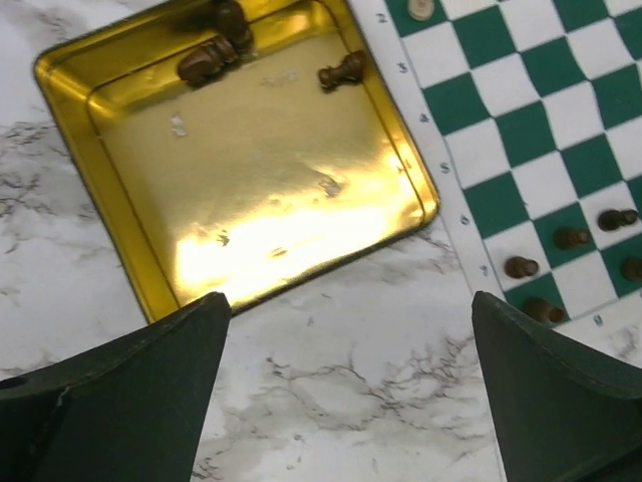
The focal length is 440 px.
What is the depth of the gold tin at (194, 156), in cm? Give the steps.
True size ≈ 18.3 cm
Edges: (95, 203), (378, 72)
Apparent size = √((378 − 95)² + (203 − 72)²) = 312 px
Depth = focal length × true size ÷ apparent size = 440 × 18.3 ÷ 312 = 25.8 cm
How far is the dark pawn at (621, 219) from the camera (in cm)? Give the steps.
True size ≈ 2.4 cm
Edges: (598, 220), (637, 219)
Apparent size = √((637 − 598)² + (220 − 219)²) = 39 px
Depth = focal length × true size ÷ apparent size = 440 × 2.4 ÷ 39 = 27.1 cm
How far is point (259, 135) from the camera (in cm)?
28.3
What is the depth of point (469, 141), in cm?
29.3
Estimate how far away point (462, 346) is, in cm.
29.0
